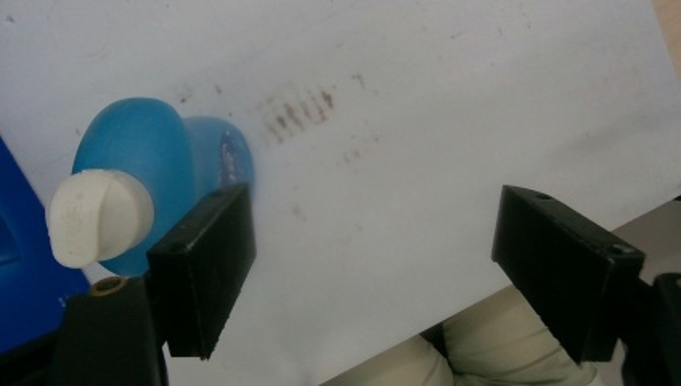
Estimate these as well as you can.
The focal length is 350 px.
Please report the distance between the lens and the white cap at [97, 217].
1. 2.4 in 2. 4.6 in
2.
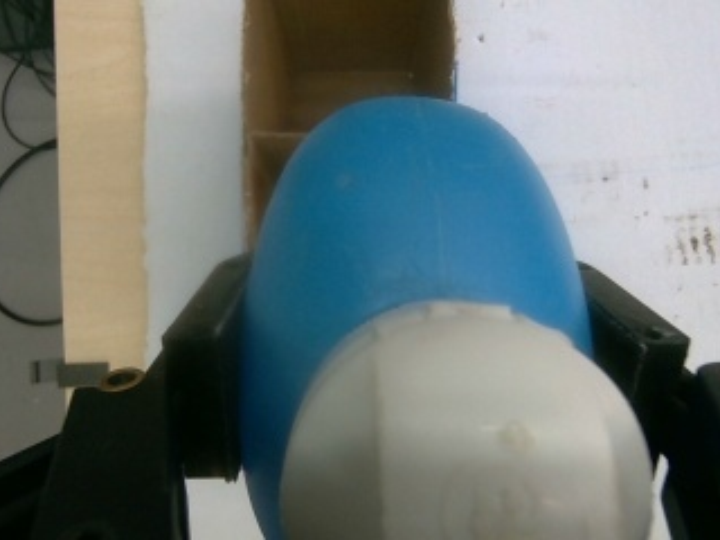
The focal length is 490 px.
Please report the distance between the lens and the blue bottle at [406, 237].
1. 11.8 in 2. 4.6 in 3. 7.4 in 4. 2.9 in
4.
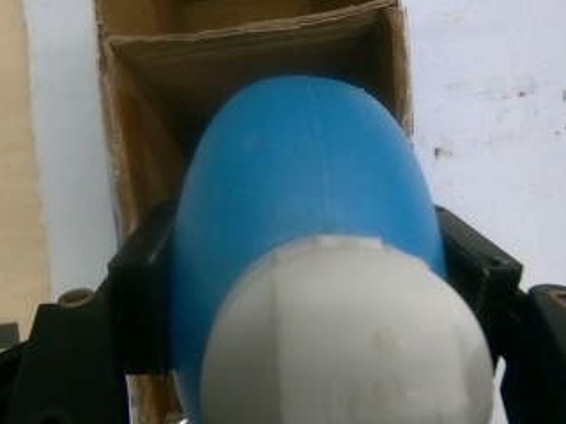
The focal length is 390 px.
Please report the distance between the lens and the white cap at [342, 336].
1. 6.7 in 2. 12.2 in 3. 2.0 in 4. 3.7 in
3.
